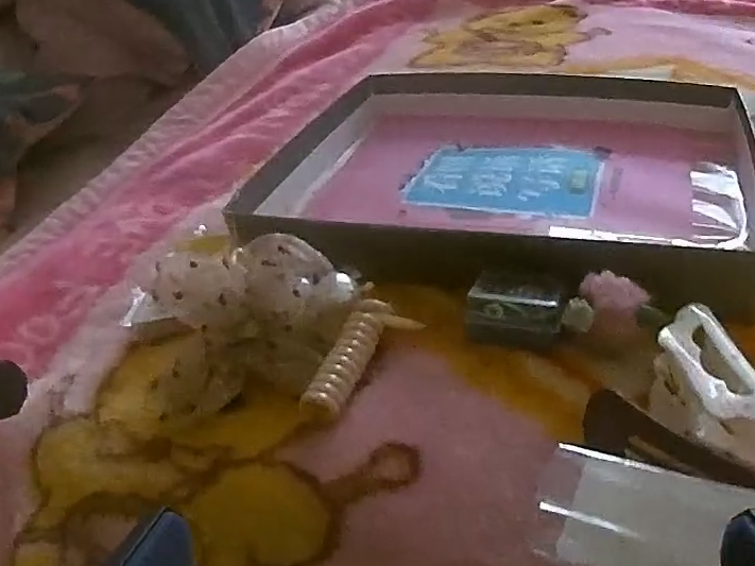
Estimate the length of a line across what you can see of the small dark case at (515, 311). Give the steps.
Real size ≈ 3.4 cm
Edges: (511, 345), (520, 275)
Size in the image = sqrt((520 - 511)^2 + (345 - 275)^2) = 71 px
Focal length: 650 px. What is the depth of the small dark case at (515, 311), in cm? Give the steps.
Distance from the camera = focal length * real size / size in the image = 650 * 3.4 / 71 = 31.1 cm
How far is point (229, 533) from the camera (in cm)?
24.5
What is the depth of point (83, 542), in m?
0.258
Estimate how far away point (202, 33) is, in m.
0.602
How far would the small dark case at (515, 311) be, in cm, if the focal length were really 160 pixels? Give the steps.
Distance from the camera = focal length * real size / size in the image = 160 * 3.4 / 71 = 7.7 cm
